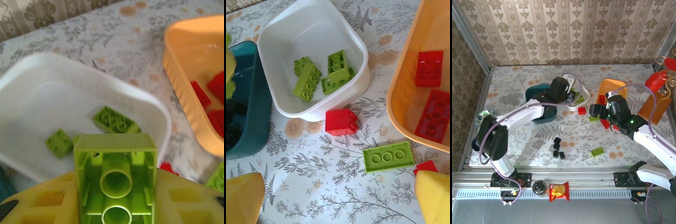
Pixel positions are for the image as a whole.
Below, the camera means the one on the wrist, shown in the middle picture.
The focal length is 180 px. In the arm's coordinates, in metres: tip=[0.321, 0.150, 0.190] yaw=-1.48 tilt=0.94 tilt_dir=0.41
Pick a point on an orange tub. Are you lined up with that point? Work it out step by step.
Orange tub: pixel (406, 88)
Going straight down, the gripper lands at: (391, 189)
Error right in the image: about 0.042 m
Error up in the image: about 0.127 m
Image right, in the arm's axes = (cos(yaw), sin(yaw)) = (cos(-1.48), sin(-1.48)) = (0.091, -0.996)
Image up, in the arm's axes = (-sin(yaw), cos(yaw)) = (0.996, 0.091)
Move = error right * image right + error up * image up = 0.042 * (0.091, -0.996) + 0.127 * (0.996, 0.091) = (0.130, -0.030) m
Target = tip + move = (0.321, 0.150) + (0.130, -0.030) = (0.451, 0.120) m
Distance to move = sqrt(0.130^2 + (-0.030)^2) = 0.133 m
Lined up (within 0.02 m)? 0.133 >= 0.02, so no
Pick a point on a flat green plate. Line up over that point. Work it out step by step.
Flat green plate: pixel (388, 157)
Going straight down, the gripper lands at: (391, 189)
Error right in the image: about 0.003 m
Error up in the image: about 0.040 m
Image right, in the arm's axes = (cos(yaw), sin(yaw)) = (cos(-1.48), sin(-1.48)) = (0.091, -0.996)
Image up, in the arm's axes = (-sin(yaw), cos(yaw)) = (0.996, 0.091)
Move = error right * image right + error up * image up = 0.003 * (0.091, -0.996) + 0.040 * (0.996, 0.091) = (0.040, 0.001) m
Target = tip + move = (0.321, 0.150) + (0.040, 0.001) = (0.361, 0.151) m
Distance to move = sqrt(0.040^2 + 0.001^2) = 0.040 m
Lined up to begin with (within 0.02 m)? 0.040 >= 0.02, so no
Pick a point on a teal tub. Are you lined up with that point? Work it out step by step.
Teal tub: pixel (257, 112)
Going straight down, the gripper lands at: (391, 189)
Error right in the image: about -0.206 m
Error up in the image: about 0.130 m
Image right, in the arm's axes = (cos(yaw), sin(yaw)) = (cos(-1.48), sin(-1.48)) = (0.091, -0.996)
Image up, in the arm's axes = (-sin(yaw), cos(yaw)) = (0.996, 0.091)
Move = error right * image right + error up * image up = -0.206 * (0.091, -0.996) + 0.130 * (0.996, 0.091) = (0.111, 0.217) m
Target = tip + move = (0.321, 0.150) + (0.111, 0.217) = (0.432, 0.367) m
Distance to move = sqrt(0.111^2 + 0.217^2) = 0.244 m
Lined up (within 0.02 m)? 0.244 >= 0.02, so no
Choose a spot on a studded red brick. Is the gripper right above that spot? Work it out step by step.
Studded red brick: pixel (340, 122)
Going straight down, the gripper lands at: (391, 189)
Error right in the image: about -0.055 m
Error up in the image: about 0.091 m
Image right, in the arm's axes = (cos(yaw), sin(yaw)) = (cos(-1.48), sin(-1.48)) = (0.091, -0.996)
Image up, in the arm's axes = (-sin(yaw), cos(yaw)) = (0.996, 0.091)
Move = error right * image right + error up * image up = -0.055 * (0.091, -0.996) + 0.091 * (0.996, 0.091) = (0.086, 0.063) m
Target = tip + move = (0.321, 0.150) + (0.086, 0.063) = (0.407, 0.213) m
Distance to move = sqrt(0.086^2 + 0.063^2) = 0.107 m
Lined up (within 0.02 m)? 0.107 >= 0.02, so no
